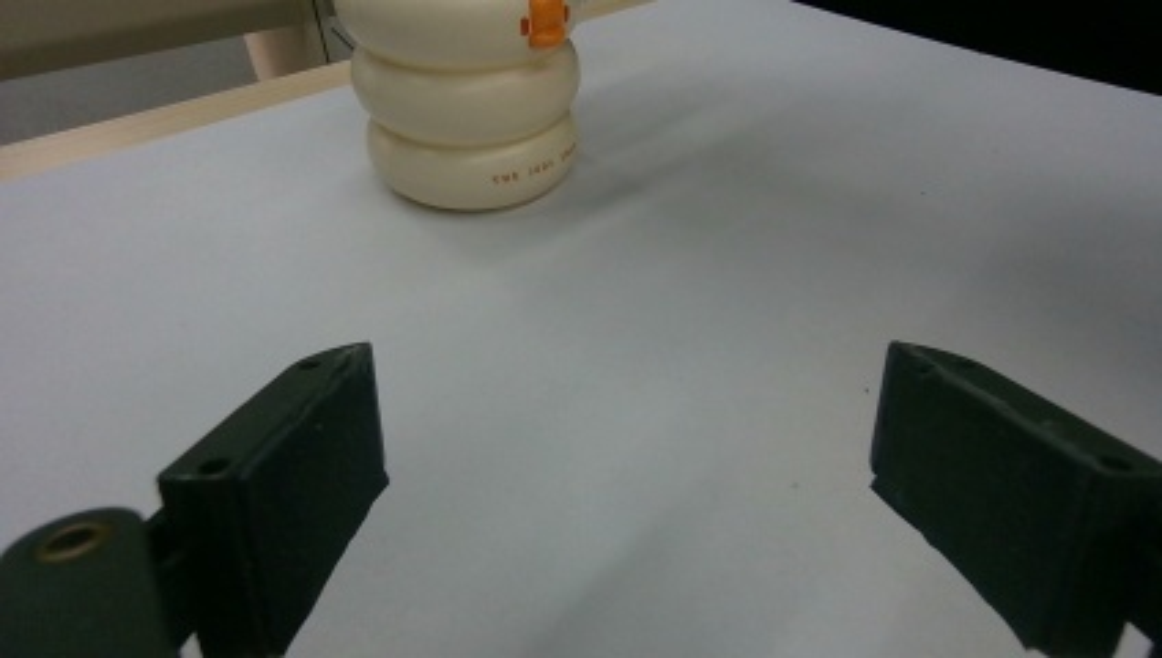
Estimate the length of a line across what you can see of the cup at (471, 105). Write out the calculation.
Actual size ≈ 8.9 cm
Edge pixels: (363, 105), (571, 105)
Size in pixels = 571 − 363 = 208 px
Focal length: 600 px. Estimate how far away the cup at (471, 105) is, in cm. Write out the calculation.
Depth = focal length × actual size ÷ size in pixels = 600 × 8.9 ÷ 208 = 25.7 cm
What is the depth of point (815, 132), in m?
0.356
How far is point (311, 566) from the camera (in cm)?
7.4
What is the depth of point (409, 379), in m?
0.210
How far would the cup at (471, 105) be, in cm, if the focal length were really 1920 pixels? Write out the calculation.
Depth = focal length × actual size ÷ size in pixels = 1920 × 8.9 ÷ 208 = 82.2 cm
